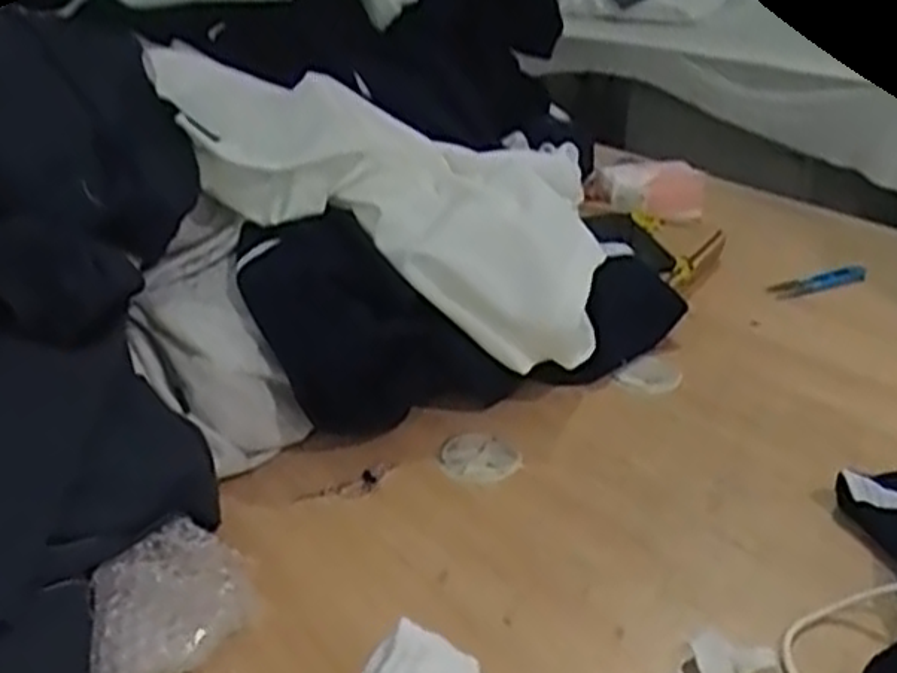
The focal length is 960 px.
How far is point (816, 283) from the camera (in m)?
1.001
